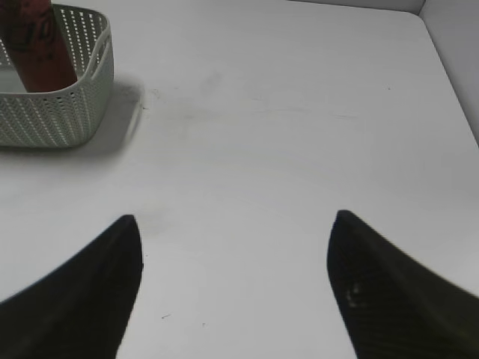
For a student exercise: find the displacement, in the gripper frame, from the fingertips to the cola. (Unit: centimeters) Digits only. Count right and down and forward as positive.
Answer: -17.2, -3.4, 25.5
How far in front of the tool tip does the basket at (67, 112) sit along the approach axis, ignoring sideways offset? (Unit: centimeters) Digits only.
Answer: 22.7
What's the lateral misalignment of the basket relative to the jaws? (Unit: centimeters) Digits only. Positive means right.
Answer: -14.8
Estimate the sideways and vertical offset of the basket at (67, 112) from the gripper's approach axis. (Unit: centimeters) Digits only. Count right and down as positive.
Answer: -14.8, 2.1
